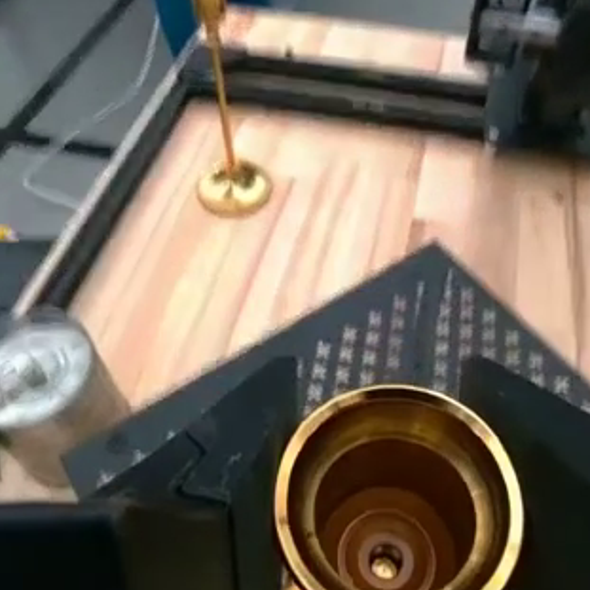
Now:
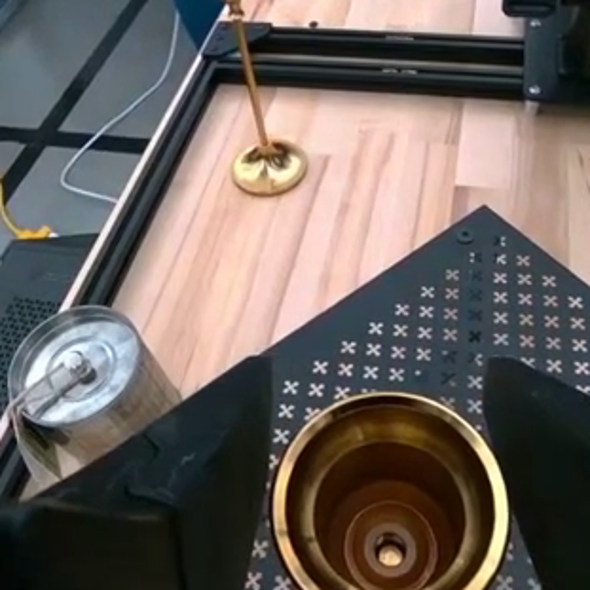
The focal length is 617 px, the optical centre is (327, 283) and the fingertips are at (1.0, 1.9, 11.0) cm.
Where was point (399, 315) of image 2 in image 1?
[347, 340]
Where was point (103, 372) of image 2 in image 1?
[53, 378]
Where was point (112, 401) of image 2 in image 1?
[60, 407]
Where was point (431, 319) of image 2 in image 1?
[377, 346]
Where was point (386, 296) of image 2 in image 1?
[337, 321]
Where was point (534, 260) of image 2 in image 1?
[477, 295]
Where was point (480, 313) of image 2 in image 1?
[424, 343]
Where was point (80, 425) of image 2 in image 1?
[25, 430]
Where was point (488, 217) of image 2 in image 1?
[441, 250]
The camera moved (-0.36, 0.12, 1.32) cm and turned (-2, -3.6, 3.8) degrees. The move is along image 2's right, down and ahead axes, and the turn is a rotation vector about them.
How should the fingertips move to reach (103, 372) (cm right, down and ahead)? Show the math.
In image 1: (53, 378)
Lens distortion: small
With the camera's turn undone = (53, 378) rotated by (2, 3.6, -3.8) degrees = (105, 370)
Parallax in x = 105 - 103 = 2 px, too small to triangulate
Depth by eye: about 33.9 cm
Right of the camera = (x - centre x) * depth / focal length = (103 - 327) * 33.9 / 617 = -12.3 cm
Down from the camera = (y - centre y) * depth / focal length = (372 - 283) * 33.9 / 617 = 4.9 cm
Offset = (right, down, depth) - fingertips = (-12.3, 4.9, 33.9) - (1.0, 1.9, 11.0) = (-13.3, 3.0, 22.9) cm
Between the fingers? no
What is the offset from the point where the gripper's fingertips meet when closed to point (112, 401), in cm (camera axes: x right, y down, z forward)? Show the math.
In image 1: (60, 407)
Lens distortion: small
With the camera's turn undone = (60, 407) rotated by (2, 3.6, -3.8) degrees = (114, 398)
Parallax in y = 398 - 401 = -3 px, too small to triangulate
Depth by eye: about 32.8 cm
Right of the camera = (x - centre x) * depth / focal length = (112 - 327) * 32.8 / 617 = -11.4 cm
Down from the camera = (y - centre y) * depth / focal length = (401 - 283) * 32.8 / 617 = 6.3 cm
Offset = (right, down, depth) - fingertips = (-11.4, 6.3, 32.8) - (1.0, 1.9, 11.0) = (-12.4, 4.4, 21.8) cm
Between the fingers? no
